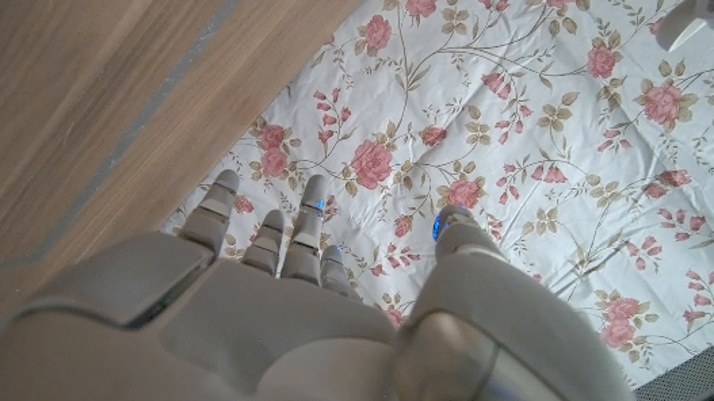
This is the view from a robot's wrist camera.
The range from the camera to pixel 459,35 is 21.1 inches.
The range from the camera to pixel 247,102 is 18.5 inches.
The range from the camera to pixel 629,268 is 23.2 inches.
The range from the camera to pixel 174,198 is 21.0 inches.
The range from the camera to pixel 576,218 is 23.0 inches.
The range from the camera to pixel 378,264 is 24.4 inches.
